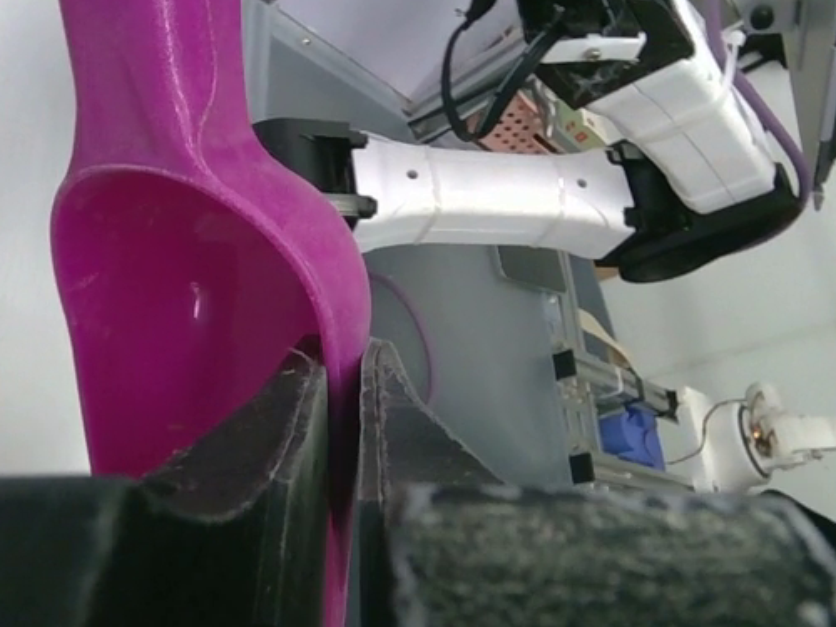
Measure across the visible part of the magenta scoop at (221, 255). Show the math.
True size ≈ 5.5 cm
Endpoints: (54, 262), (357, 250)
Size in pixels = sqrt((357 - 54)^2 + (262 - 250)^2) = 303 px
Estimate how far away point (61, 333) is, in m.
0.426
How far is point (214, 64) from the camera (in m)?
0.111
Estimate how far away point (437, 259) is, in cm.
73.8
